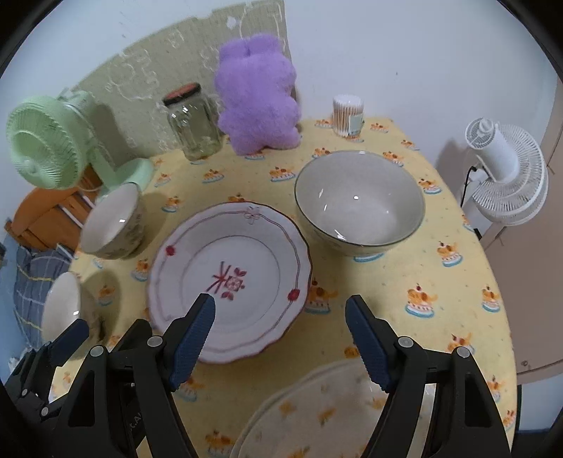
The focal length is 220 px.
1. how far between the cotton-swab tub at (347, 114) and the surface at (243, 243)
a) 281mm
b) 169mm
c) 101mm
a
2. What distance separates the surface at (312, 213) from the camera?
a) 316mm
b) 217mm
b
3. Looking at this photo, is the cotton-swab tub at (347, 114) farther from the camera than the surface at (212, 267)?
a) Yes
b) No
a
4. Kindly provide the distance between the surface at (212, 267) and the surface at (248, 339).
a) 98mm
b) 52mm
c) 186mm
a
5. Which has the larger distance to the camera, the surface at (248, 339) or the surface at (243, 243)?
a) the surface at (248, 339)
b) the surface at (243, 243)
b
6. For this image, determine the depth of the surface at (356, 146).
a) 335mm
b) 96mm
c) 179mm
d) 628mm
a
